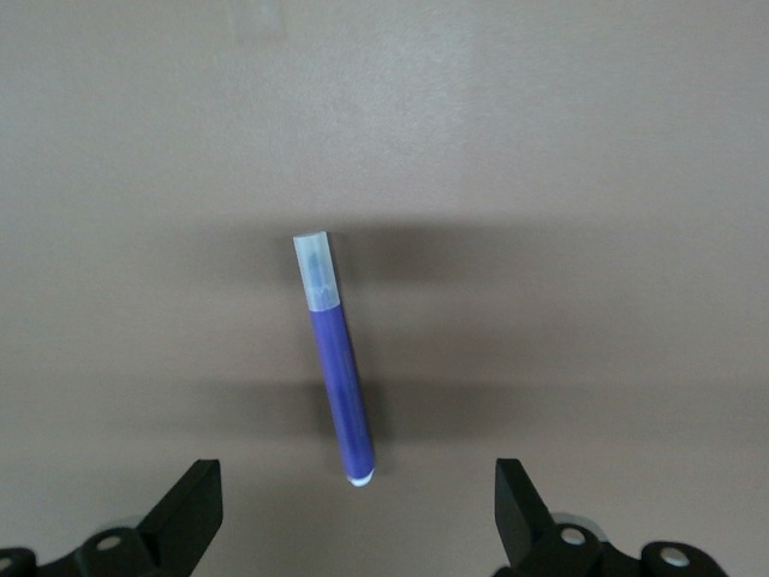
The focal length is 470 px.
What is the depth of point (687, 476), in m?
0.242
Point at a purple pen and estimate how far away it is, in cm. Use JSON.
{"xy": [338, 361], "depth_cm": 21.7}
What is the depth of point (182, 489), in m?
0.128
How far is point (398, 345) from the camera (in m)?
0.228
